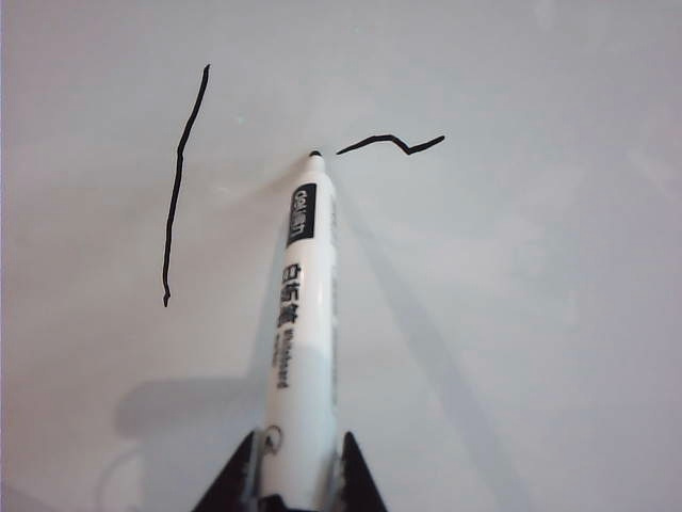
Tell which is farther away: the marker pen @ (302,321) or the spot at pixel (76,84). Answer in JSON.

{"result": "spot at pixel (76,84)"}

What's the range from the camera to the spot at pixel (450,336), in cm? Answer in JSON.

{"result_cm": 20.9}

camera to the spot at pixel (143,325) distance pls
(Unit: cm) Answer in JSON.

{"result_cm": 25.5}

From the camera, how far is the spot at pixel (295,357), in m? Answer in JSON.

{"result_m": 0.102}

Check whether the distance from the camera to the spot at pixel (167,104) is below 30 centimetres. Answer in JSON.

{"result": true}

